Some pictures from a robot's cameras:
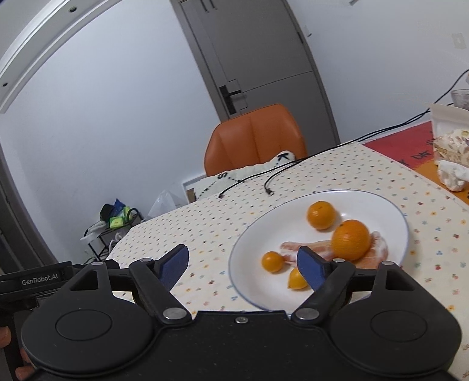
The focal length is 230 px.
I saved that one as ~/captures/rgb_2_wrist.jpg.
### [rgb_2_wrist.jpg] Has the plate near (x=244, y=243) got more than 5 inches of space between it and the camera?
Yes.

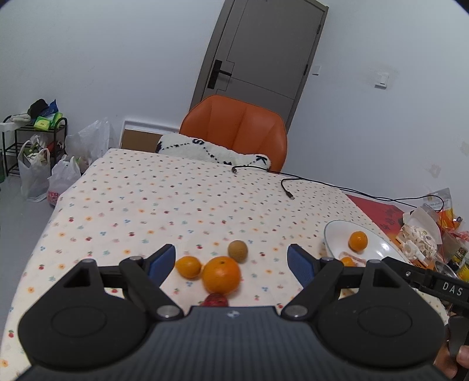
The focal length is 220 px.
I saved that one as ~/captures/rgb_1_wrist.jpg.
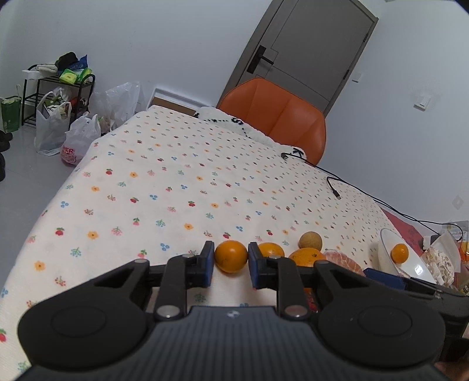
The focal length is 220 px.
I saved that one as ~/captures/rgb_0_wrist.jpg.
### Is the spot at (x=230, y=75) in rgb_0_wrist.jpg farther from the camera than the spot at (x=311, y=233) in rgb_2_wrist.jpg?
Yes.

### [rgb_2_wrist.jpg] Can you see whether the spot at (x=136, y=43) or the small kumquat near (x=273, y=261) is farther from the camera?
The spot at (x=136, y=43).

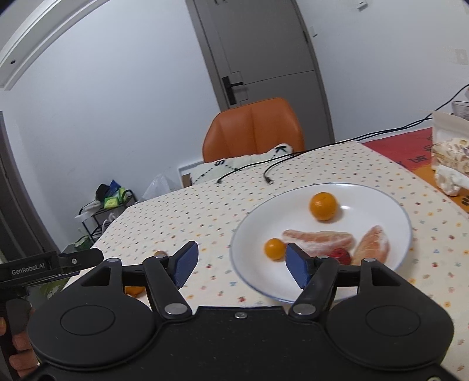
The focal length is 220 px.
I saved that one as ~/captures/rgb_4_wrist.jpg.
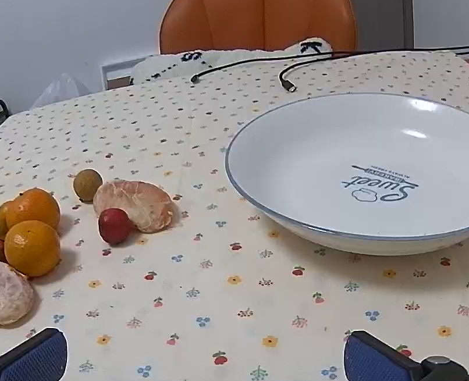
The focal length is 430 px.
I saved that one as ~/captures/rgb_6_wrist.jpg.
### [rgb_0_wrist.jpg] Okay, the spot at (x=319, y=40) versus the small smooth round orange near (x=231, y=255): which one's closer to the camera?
The small smooth round orange near (x=231, y=255).

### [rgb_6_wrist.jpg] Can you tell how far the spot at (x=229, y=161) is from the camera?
11.2 inches.

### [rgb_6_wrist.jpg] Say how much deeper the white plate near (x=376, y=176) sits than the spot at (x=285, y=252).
1.9 inches.

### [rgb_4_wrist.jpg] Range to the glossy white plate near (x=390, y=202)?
8.7 inches.

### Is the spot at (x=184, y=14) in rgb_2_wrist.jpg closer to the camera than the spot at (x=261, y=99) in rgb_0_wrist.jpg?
No.

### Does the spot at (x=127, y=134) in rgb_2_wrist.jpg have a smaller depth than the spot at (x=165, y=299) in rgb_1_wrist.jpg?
No.

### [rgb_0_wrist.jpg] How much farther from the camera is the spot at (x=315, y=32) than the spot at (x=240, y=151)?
33.7 inches.

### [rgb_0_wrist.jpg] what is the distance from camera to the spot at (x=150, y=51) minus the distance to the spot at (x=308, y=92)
-12.9 inches.

